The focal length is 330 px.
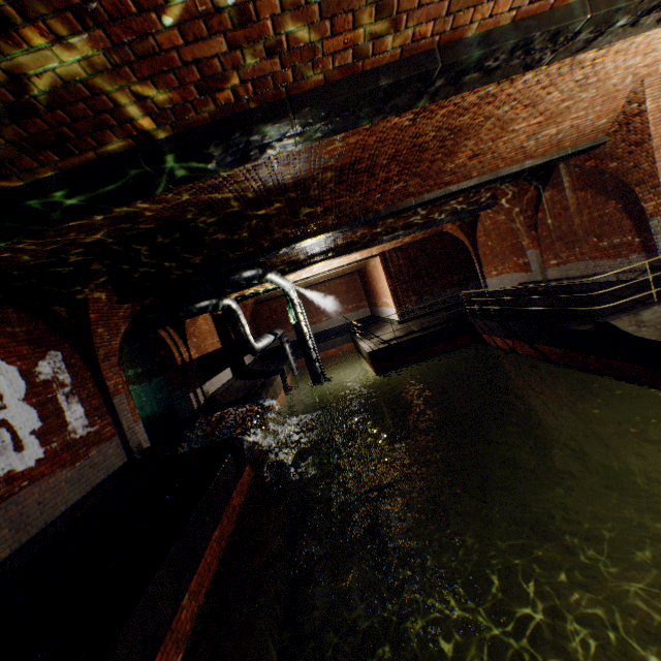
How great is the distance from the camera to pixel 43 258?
16.4 feet

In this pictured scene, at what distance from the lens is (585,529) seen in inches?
344

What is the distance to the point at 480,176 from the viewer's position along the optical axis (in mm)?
7594

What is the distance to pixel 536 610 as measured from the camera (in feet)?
24.7

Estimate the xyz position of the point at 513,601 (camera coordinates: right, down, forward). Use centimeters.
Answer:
(435, 643, 784)

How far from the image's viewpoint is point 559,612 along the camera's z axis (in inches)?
289

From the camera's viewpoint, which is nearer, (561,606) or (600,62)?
(600,62)

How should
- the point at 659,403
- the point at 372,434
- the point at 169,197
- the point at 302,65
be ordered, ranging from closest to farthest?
the point at 302,65
the point at 169,197
the point at 659,403
the point at 372,434

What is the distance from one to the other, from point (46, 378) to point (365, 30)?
309 inches

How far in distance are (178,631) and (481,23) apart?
25.3ft

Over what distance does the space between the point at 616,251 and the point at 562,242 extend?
6.71 feet

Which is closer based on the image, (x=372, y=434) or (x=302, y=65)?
(x=302, y=65)

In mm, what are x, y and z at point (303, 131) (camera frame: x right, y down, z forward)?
(-243, -1766, 2936)

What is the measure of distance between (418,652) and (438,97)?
408 inches

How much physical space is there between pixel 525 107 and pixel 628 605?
9.88 m

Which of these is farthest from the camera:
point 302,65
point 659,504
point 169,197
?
point 659,504

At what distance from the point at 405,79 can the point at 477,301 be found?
649 inches

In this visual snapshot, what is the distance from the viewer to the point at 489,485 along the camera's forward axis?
1177cm

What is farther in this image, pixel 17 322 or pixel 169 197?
pixel 17 322

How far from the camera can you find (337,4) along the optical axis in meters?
2.10

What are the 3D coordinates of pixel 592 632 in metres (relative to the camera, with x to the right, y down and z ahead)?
(5.37, 6.19, 6.78)

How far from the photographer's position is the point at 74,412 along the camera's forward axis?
6.93m

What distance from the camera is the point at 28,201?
8.68 ft
